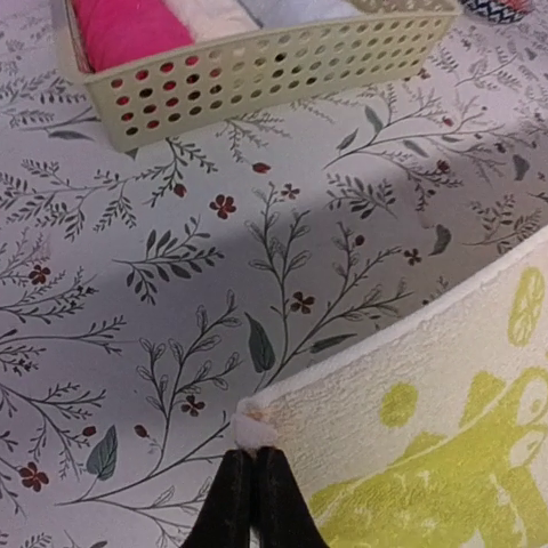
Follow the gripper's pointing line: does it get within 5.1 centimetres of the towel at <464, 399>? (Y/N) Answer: N
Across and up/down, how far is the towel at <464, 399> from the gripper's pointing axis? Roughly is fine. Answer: Shift 0.09 metres right and 0.02 metres down.
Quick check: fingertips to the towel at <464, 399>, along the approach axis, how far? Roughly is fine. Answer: Around 0.04 metres forward.
